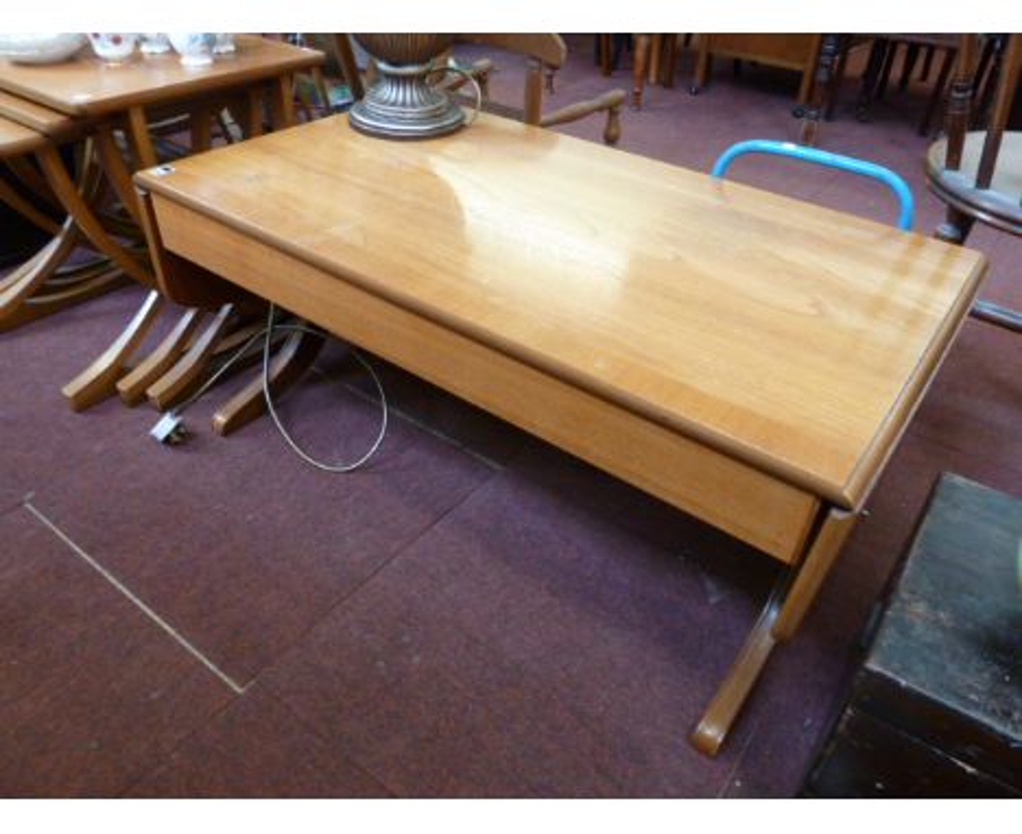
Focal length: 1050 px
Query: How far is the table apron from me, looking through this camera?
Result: 1.21 m
